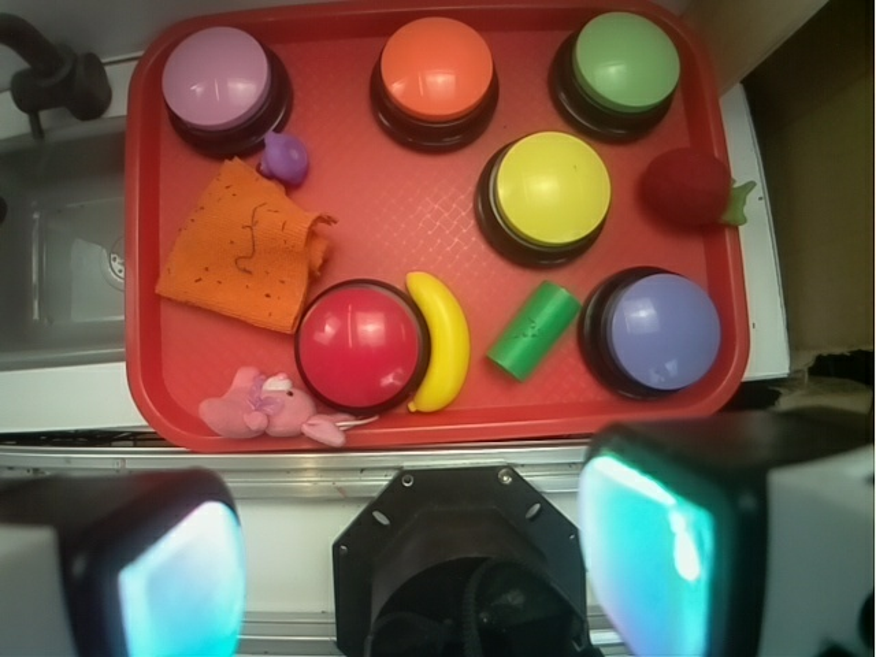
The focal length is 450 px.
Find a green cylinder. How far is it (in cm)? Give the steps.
Pixel: (535, 329)
Opposite edges: (502, 370), (567, 290)
Size in the image = √((567 − 502)² + (370 − 290)²) = 103 px
Real size ≈ 6.2 cm
Distance = focal length × real size ÷ size in the image = 450 × 6.2 ÷ 103 = 27.1 cm
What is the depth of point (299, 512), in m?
0.29
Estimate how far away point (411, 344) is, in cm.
26.9
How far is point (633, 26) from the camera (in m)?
0.28
